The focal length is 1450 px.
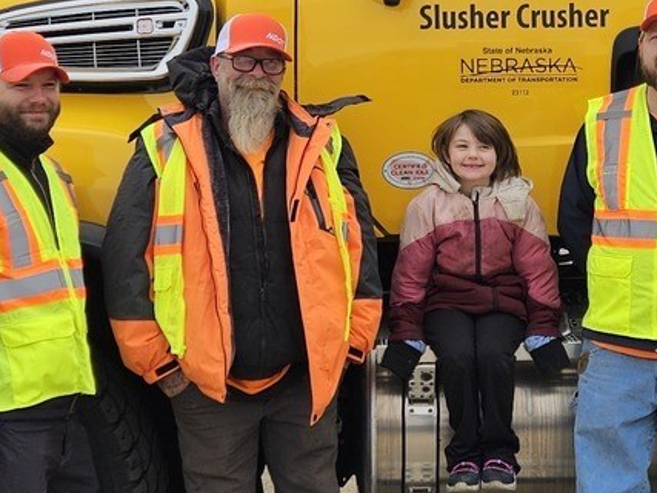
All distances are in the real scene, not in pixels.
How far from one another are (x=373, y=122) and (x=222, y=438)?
1.04 meters

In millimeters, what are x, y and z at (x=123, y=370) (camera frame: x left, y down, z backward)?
(575, 347, -4216)

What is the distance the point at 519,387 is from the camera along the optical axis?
432cm

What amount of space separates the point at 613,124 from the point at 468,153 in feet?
1.44

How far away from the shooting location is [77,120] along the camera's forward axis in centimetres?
432

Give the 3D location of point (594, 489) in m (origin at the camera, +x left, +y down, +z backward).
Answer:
(-0.74, 0.67, -4.02)

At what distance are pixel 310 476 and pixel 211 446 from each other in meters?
0.29

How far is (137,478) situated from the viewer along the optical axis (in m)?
4.15

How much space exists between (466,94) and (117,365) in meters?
1.28

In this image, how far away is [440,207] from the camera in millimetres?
4241

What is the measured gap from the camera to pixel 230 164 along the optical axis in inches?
156

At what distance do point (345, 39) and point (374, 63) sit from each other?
0.11 m

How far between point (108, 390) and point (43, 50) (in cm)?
98

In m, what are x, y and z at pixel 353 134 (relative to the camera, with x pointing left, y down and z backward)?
(-0.07, -0.34, -4.37)

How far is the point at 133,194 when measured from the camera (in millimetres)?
3923

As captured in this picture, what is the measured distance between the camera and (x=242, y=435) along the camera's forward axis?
406cm

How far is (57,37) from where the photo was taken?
434cm

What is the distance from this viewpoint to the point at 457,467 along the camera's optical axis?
422cm
